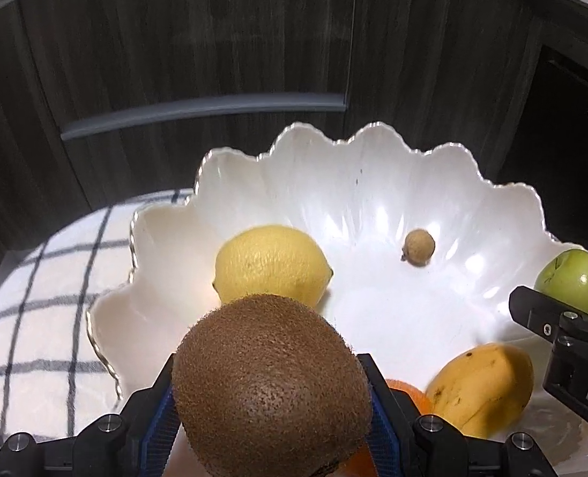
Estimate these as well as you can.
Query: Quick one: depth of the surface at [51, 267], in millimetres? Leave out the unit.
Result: 221
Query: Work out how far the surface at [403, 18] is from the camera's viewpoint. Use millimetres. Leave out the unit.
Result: 474
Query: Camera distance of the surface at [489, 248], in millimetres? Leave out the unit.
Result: 212
